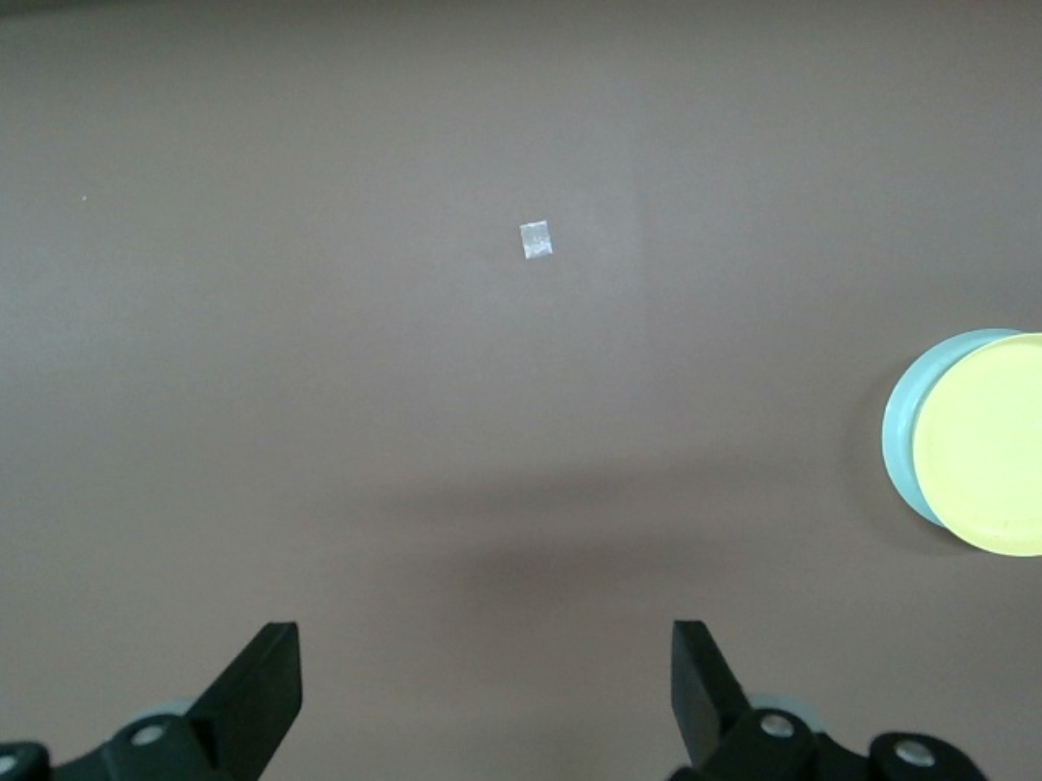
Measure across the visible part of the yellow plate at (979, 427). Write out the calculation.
Physical span ≈ 15.6 cm
Edge pixels: (977, 350), (977, 545)
Apparent span = 545 − 350 = 195 px
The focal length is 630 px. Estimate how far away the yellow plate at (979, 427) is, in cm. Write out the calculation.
Distance = focal length × physical span ÷ apparent span = 630 × 15.6 ÷ 195 = 50.4 cm
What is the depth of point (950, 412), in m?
0.489
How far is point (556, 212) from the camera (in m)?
0.548
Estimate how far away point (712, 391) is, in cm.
55.9
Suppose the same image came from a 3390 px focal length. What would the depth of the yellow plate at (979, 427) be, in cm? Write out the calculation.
Distance = focal length × physical span ÷ apparent span = 3390 × 15.6 ÷ 195 = 271.2 cm
